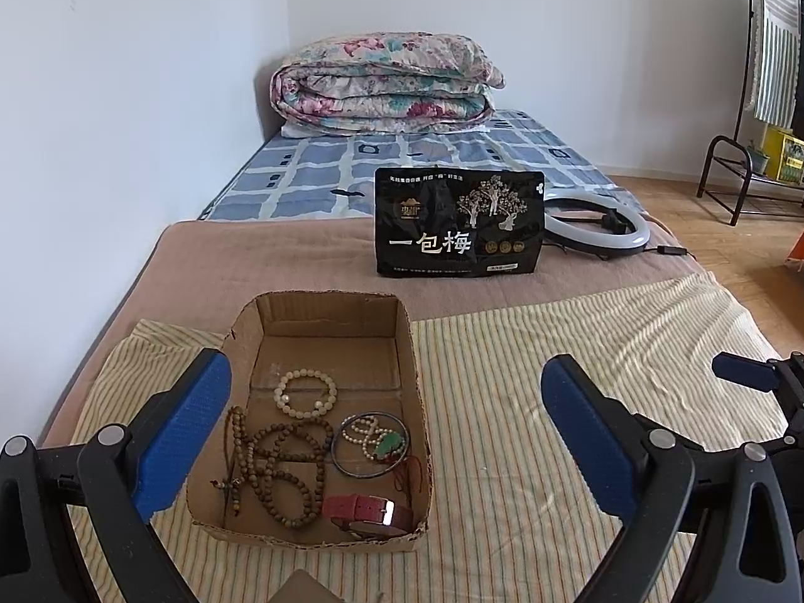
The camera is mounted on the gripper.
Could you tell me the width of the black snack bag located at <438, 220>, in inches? 5.8in
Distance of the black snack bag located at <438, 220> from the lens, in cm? Estimated at 51.1cm.
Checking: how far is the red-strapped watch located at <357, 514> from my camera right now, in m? I'd say 0.210m.
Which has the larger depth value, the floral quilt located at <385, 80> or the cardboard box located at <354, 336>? It would be the floral quilt.
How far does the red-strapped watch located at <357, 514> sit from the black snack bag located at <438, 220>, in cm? ~37.9cm
